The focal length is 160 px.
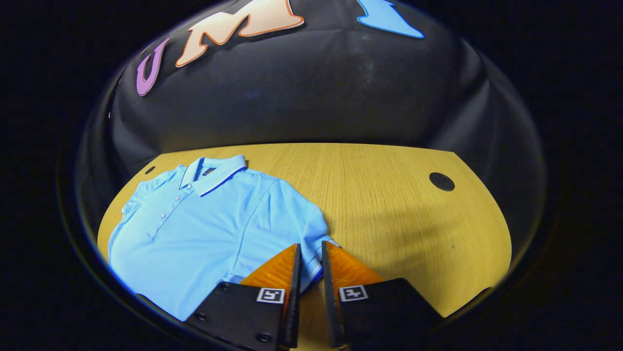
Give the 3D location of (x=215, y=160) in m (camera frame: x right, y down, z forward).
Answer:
(-0.232, -0.052, 0.320)

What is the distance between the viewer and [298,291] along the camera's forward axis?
0.073 m

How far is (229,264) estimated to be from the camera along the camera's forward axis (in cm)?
13.1

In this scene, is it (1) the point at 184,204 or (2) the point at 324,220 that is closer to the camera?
(2) the point at 324,220

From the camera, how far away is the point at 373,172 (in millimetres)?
242

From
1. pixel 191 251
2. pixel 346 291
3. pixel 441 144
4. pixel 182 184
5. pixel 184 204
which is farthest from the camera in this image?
pixel 441 144

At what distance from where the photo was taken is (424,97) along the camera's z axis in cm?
25.0

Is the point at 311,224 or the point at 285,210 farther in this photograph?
the point at 285,210

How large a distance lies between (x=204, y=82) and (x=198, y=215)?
0.363 metres

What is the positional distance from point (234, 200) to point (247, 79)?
292 millimetres

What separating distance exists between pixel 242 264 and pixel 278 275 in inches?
2.82

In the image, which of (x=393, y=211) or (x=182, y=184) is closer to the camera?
(x=393, y=211)

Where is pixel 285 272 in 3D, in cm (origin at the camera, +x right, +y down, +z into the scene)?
(-1.9, 7.4, 9.1)

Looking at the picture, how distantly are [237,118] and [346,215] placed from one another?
1.143ft

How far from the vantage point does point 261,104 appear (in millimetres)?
303

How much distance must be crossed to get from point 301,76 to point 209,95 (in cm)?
24.1

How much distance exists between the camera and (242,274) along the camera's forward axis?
118 mm

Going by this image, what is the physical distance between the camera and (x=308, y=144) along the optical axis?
1.120 feet

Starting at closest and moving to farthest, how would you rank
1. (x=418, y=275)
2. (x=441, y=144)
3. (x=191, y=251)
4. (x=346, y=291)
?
(x=346, y=291) < (x=418, y=275) < (x=191, y=251) < (x=441, y=144)

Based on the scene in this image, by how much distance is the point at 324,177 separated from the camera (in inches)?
9.45

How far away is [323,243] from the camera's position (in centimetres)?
13.8

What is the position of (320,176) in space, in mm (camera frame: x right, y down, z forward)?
(13, -5, 243)

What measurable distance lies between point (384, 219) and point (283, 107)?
0.313 m
